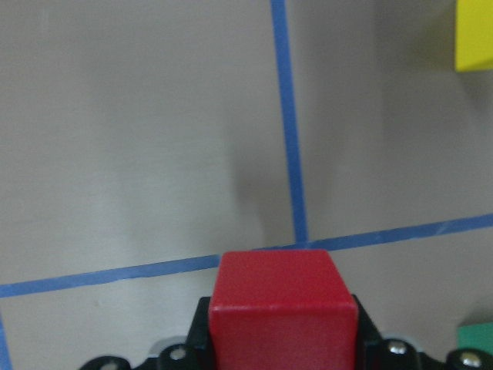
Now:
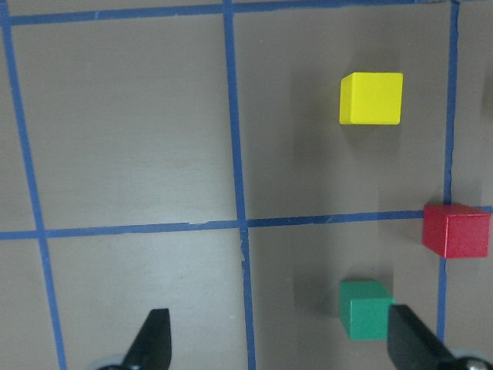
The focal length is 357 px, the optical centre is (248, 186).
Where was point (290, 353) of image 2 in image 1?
out of view
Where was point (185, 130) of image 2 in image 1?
[204, 107]
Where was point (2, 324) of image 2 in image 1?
out of view
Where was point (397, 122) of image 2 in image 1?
out of view
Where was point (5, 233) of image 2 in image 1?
out of view
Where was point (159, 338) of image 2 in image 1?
on the gripper
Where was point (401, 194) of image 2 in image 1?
out of view
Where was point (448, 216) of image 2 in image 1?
out of view
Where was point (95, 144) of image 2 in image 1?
[60, 142]
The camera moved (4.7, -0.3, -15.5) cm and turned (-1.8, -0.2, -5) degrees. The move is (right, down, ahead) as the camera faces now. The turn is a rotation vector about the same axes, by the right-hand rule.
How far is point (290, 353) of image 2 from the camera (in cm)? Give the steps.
In image 1: out of view, so can't triangulate
Estimated depth ≈ 44.8 cm
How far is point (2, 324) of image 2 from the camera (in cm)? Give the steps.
In image 1: out of view, so can't triangulate
Estimated depth ≈ 43.9 cm
